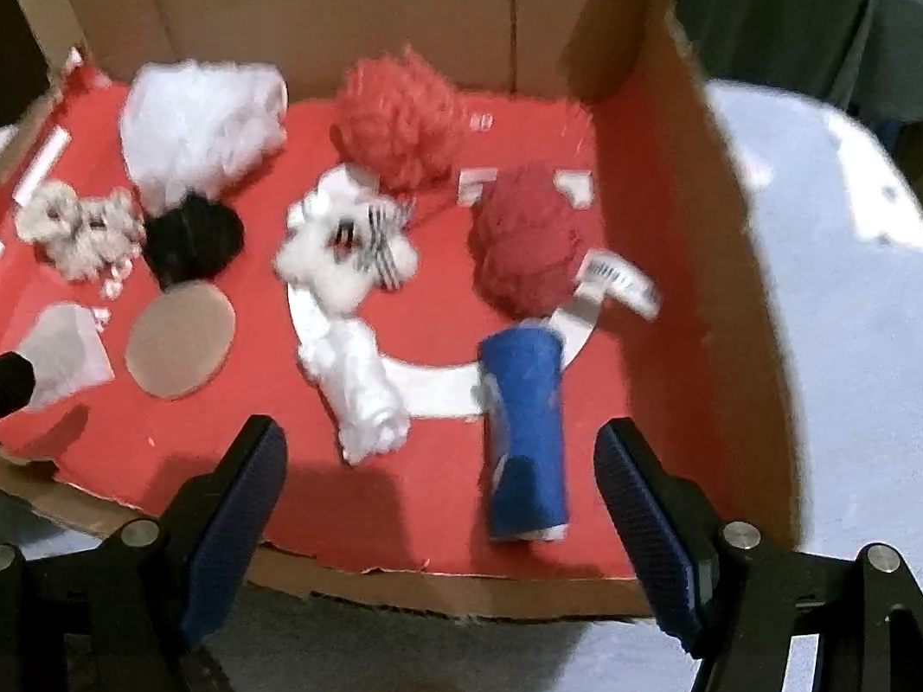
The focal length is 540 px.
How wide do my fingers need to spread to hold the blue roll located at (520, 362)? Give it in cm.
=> 2.5
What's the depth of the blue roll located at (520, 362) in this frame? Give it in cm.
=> 18.1
